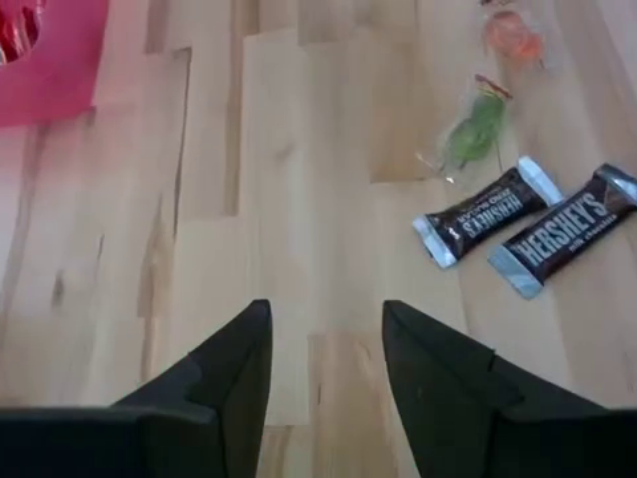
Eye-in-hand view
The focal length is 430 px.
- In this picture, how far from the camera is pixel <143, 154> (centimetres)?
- 31.0 centimetres or so.
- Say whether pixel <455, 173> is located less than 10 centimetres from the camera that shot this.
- no
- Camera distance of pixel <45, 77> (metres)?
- Approximately 0.289 metres.
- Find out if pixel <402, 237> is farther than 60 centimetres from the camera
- no
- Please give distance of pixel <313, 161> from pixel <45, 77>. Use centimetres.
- approx 19.9 centimetres
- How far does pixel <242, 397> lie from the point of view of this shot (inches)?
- About 2.7 inches.
